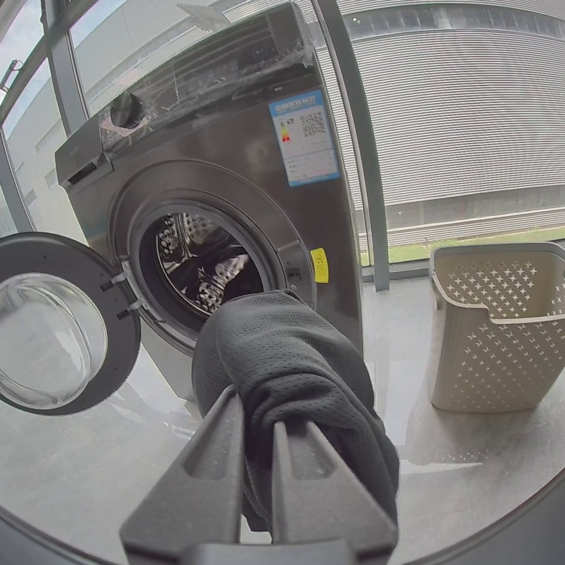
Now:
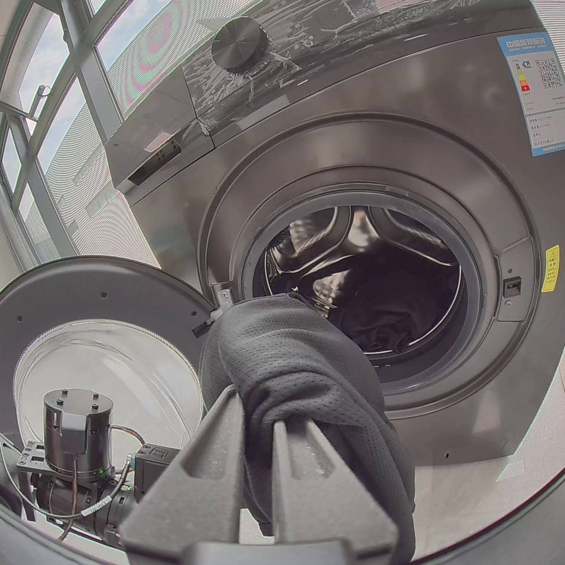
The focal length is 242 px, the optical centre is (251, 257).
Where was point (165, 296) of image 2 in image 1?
[84, 261]
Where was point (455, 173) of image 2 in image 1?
[241, 197]
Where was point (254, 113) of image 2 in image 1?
[133, 152]
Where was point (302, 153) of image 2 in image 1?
[158, 178]
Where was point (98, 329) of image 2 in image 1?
[40, 280]
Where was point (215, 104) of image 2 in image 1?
[113, 144]
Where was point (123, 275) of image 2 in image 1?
[59, 246]
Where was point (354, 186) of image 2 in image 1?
[185, 201]
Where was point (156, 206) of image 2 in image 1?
[84, 200]
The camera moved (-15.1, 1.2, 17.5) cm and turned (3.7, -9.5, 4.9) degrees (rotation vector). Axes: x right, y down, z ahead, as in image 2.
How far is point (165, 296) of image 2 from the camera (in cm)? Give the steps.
In image 1: (84, 261)
Lens distortion: too large to triangulate
Estimated depth ≈ 32.2 cm
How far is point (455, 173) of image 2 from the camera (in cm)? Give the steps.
In image 1: (241, 197)
Lens distortion: too large to triangulate
Estimated depth ≈ 17.5 cm
